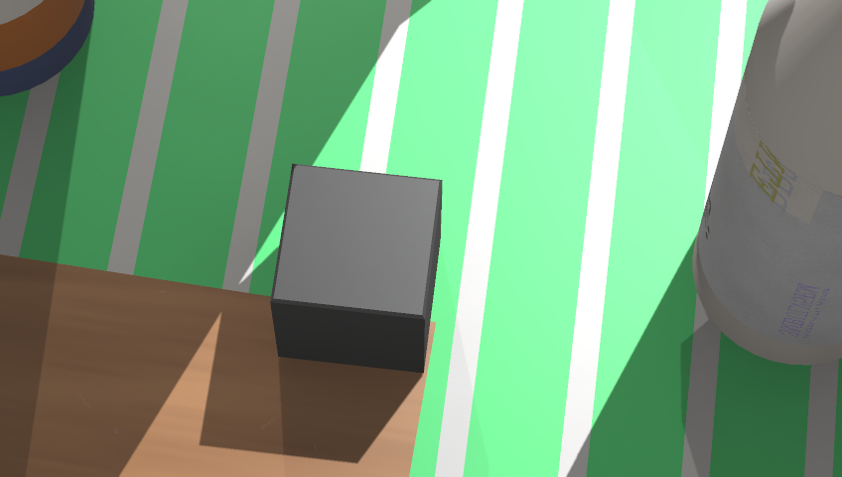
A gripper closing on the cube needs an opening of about 4.2 cm.
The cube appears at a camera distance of 58.1 cm.
